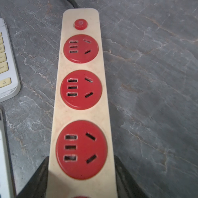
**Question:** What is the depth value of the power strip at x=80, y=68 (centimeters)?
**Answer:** 10.6

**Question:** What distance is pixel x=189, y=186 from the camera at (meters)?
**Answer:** 0.106

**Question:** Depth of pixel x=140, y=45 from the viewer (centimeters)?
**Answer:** 16.7

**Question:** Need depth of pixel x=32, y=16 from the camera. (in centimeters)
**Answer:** 17.5

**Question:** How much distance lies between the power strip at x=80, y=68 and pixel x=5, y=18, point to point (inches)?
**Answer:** 7.4

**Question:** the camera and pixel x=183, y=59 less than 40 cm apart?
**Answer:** Yes.

